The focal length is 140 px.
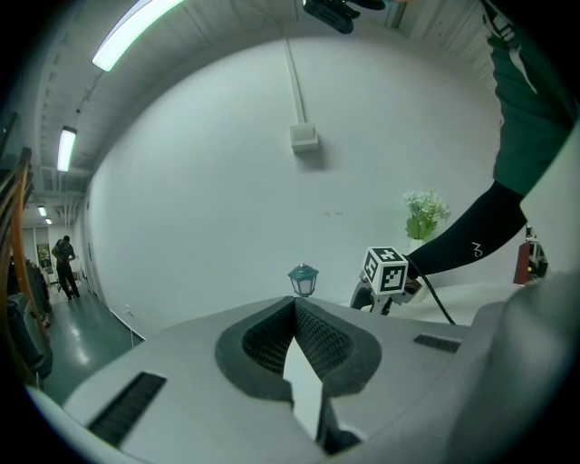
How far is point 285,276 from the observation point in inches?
18.18

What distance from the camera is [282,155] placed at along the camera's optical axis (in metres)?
0.441

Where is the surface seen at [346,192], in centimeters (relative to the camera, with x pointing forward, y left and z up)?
(42.0, -17.4, 12.1)

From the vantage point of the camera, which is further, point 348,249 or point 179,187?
point 179,187

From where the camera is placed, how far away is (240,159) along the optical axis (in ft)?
1.514

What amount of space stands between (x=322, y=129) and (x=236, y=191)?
1.245 ft

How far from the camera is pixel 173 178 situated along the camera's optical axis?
0.512 m

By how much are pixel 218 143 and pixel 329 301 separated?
0.747 meters

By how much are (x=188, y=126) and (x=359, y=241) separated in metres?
0.932

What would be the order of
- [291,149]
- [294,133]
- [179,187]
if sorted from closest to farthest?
[294,133] < [291,149] < [179,187]

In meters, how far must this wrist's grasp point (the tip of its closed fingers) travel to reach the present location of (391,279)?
0.211

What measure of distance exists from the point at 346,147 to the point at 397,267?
0.404 metres

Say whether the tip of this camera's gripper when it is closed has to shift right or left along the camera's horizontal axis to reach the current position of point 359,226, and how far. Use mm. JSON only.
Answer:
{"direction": "right", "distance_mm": 208}

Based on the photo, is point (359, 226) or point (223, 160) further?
point (223, 160)

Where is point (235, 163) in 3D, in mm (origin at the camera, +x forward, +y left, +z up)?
(465, 217, 250)

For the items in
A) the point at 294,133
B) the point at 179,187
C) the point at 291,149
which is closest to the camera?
the point at 294,133

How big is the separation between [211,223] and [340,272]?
50.8 cm

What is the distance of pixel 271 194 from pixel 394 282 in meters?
0.418

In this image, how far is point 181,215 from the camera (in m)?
0.512

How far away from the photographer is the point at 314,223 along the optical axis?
1.443 ft

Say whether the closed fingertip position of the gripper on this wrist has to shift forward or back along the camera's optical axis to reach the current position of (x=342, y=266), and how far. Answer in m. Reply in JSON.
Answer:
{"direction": "forward", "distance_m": 0.324}

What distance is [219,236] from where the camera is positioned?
48.9 cm

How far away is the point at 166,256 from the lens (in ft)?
1.778

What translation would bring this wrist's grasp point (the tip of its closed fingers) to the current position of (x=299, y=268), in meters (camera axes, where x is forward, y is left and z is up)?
(0.239, -0.009, -0.048)

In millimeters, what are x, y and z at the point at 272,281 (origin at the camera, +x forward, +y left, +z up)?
(469, 73, -184)

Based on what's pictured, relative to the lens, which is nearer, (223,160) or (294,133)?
(294,133)

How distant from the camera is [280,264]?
46.2cm
